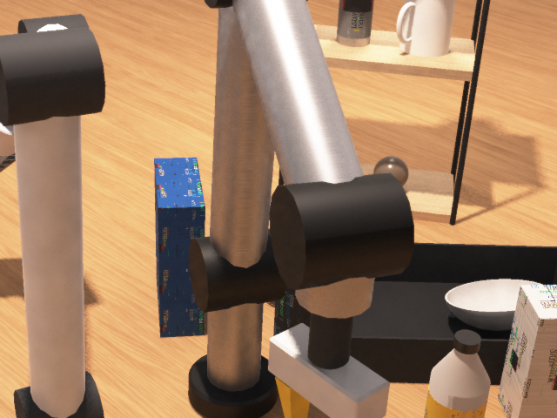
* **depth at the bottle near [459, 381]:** 106 cm
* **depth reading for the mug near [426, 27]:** 160 cm
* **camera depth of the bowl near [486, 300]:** 145 cm
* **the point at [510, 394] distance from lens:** 122 cm
